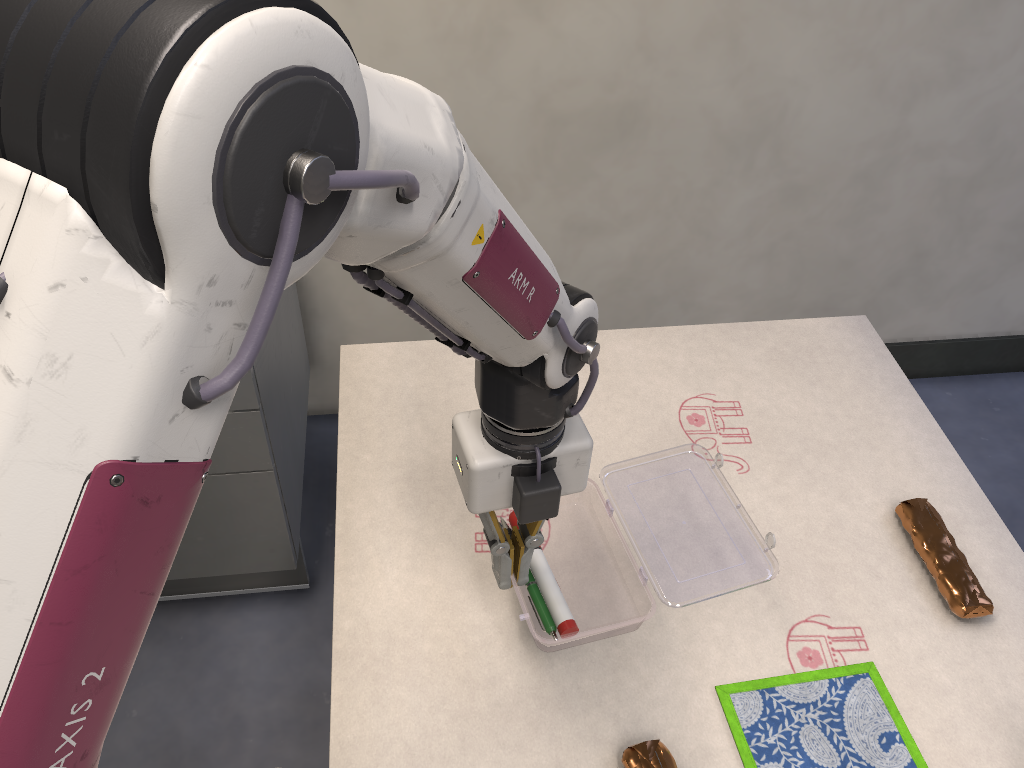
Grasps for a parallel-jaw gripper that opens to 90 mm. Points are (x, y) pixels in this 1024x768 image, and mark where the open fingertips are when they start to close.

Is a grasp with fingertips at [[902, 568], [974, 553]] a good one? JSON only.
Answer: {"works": true}

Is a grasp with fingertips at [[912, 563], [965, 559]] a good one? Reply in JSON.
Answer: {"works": true}

